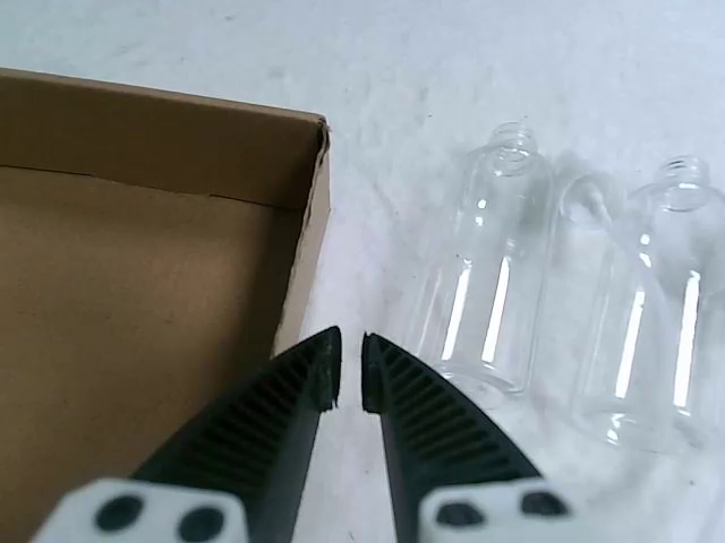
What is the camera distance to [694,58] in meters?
0.277

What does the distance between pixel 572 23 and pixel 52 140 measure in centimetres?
26.4

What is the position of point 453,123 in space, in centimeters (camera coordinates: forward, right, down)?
(24.3, 3.9, -7.1)

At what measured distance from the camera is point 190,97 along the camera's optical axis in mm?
171

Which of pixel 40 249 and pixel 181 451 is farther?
pixel 40 249

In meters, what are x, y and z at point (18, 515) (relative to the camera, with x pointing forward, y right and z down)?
(0.156, -0.109, 0.075)

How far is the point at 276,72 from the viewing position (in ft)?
0.825

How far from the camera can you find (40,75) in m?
0.171

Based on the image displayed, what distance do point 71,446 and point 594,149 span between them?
0.244 metres

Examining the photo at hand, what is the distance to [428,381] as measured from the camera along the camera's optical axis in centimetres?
11.0

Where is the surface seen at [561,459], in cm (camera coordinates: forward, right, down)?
(17.7, 6.5, 6.5)

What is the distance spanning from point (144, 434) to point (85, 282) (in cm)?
6.3

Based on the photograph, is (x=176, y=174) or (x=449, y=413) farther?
(x=176, y=174)

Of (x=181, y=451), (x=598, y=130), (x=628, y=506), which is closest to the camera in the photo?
(x=181, y=451)

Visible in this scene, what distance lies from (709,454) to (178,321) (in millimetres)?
197

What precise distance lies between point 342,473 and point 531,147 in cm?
16.6

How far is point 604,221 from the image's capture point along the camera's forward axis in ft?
0.728

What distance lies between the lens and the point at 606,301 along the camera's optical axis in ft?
0.673

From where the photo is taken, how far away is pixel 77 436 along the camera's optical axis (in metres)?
0.169

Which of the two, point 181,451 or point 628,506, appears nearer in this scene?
point 181,451

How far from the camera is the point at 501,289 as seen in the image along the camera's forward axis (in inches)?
8.07

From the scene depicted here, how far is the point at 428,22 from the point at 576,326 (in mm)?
181

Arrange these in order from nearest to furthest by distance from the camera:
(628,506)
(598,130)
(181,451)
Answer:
(181,451) → (628,506) → (598,130)
